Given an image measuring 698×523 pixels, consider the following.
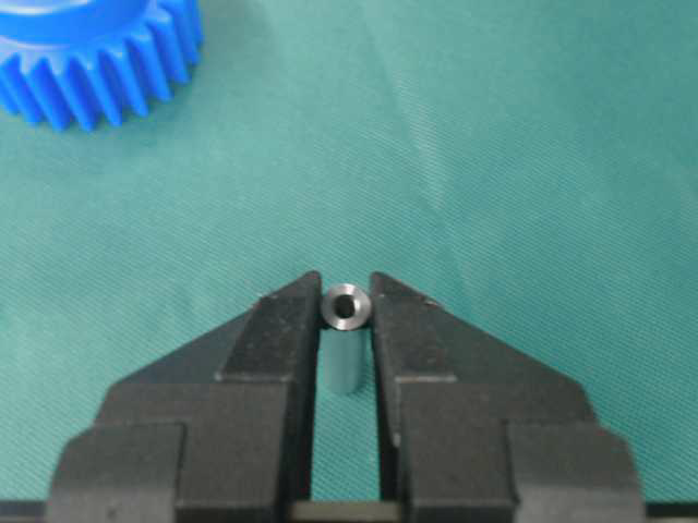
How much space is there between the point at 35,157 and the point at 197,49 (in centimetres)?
6.7

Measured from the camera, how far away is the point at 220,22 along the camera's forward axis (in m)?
0.260

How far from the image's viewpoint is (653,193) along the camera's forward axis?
0.232 metres

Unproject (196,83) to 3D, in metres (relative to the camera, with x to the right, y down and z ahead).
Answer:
(-0.052, -0.066, 0.247)

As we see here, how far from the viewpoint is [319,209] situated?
0.227 m

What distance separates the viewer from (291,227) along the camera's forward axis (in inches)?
8.81

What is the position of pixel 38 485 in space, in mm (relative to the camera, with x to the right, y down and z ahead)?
(-81, 57, 188)

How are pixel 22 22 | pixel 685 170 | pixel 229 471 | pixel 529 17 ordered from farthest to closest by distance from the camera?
pixel 529 17 → pixel 685 170 → pixel 22 22 → pixel 229 471

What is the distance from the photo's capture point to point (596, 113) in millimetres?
245

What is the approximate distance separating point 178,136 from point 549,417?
0.609 feet

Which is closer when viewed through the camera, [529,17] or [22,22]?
[22,22]

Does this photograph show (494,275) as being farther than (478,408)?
Yes

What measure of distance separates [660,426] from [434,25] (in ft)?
0.520

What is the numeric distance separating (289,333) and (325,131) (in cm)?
14.1

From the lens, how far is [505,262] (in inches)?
8.65

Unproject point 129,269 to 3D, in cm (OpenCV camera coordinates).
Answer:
(-6.6, -0.1, 21.6)

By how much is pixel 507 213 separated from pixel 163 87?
12.1 centimetres

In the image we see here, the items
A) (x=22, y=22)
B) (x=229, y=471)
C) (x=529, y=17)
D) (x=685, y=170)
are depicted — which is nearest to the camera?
(x=229, y=471)

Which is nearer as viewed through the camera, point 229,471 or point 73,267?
point 229,471

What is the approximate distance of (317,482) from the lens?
0.190 m

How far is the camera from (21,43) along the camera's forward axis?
21.3cm

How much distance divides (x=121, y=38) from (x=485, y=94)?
122 millimetres

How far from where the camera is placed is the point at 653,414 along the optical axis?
0.200 meters
